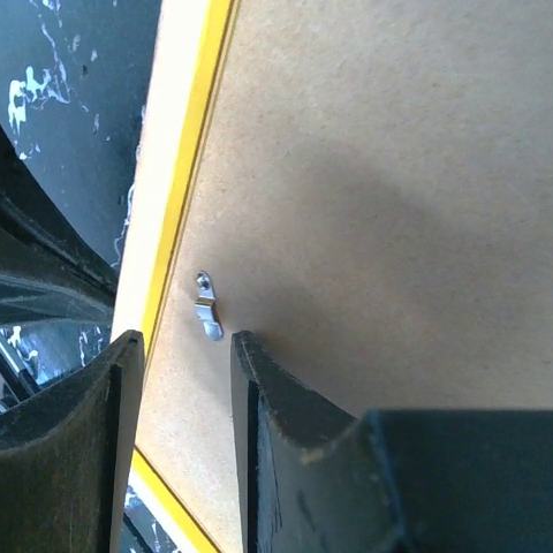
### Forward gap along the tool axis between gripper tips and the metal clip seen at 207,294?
0.015 metres

